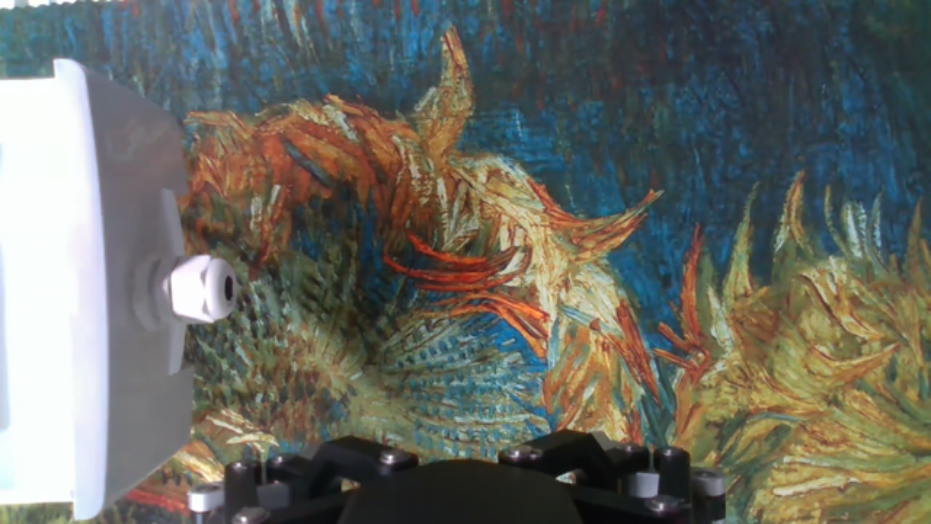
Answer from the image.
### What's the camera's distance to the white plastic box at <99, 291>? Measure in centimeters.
24.2 centimeters

